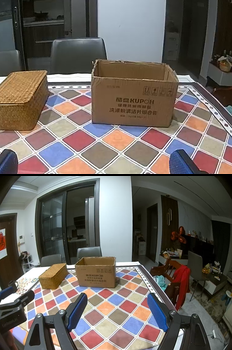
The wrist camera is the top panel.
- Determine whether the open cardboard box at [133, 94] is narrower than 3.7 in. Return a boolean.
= False
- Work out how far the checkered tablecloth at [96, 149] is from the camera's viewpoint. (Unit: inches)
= 18.0
